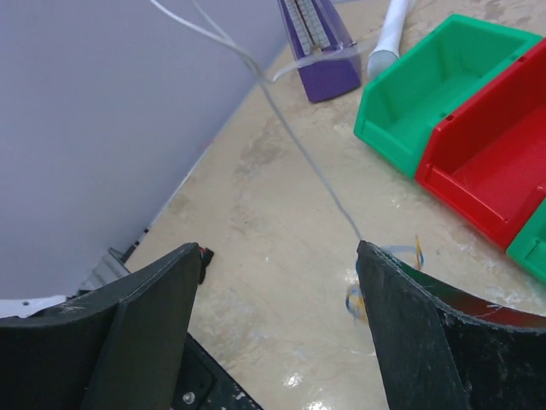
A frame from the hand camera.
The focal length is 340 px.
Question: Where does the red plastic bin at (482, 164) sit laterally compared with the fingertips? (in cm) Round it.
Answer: Right: 23 cm

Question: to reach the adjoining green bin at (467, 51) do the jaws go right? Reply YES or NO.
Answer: YES

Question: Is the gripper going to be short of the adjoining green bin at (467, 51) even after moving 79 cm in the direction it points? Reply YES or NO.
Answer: NO

